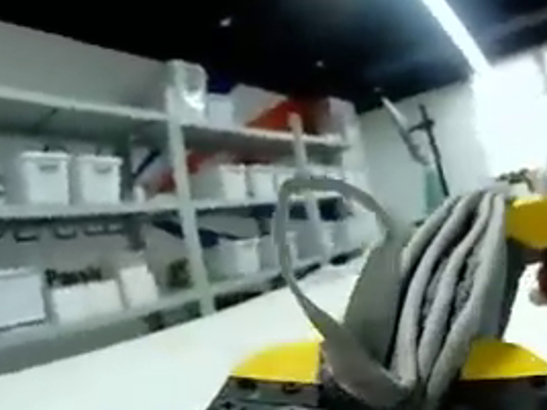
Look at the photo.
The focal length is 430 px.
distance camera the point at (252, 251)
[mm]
3452 millimeters

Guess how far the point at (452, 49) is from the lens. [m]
4.862 meters

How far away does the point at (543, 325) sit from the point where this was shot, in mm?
457 millimeters

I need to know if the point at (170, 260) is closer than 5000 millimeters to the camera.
Yes

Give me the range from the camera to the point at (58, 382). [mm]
700 millimeters

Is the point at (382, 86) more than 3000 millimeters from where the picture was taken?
Yes

